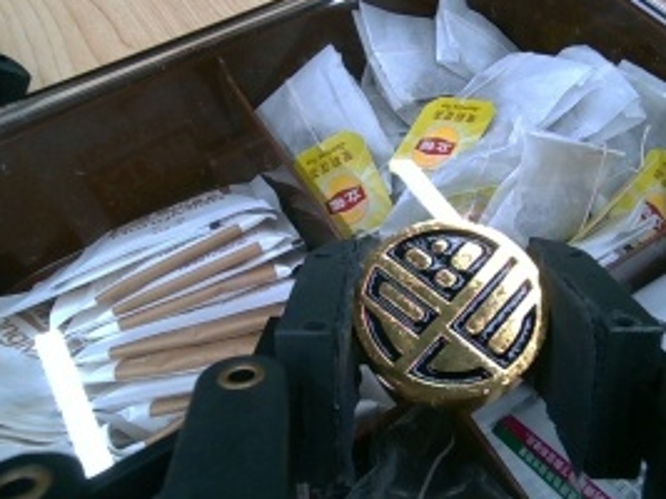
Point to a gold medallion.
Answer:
(447,315)

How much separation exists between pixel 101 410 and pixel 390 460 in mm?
65

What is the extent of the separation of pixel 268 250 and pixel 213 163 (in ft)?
0.201

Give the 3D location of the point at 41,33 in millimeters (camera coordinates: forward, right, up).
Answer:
(293, -148, 111)

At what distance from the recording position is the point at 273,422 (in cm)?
6.1

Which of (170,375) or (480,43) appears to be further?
(480,43)

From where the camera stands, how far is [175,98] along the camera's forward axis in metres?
0.181

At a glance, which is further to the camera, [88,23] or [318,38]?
[88,23]

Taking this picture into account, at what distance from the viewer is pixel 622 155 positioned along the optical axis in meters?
0.148

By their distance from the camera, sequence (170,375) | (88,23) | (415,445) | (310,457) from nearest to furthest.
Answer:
(310,457), (415,445), (170,375), (88,23)

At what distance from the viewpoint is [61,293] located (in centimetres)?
16.2

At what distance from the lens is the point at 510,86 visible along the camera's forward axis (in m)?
0.165

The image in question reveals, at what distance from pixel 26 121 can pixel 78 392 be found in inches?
3.25

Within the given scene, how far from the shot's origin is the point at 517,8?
199 millimetres

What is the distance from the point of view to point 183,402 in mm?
125

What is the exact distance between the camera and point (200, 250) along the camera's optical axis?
0.528 ft

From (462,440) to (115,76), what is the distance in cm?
14.4

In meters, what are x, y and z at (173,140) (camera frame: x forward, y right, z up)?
(0.191, -0.053, 0.037)
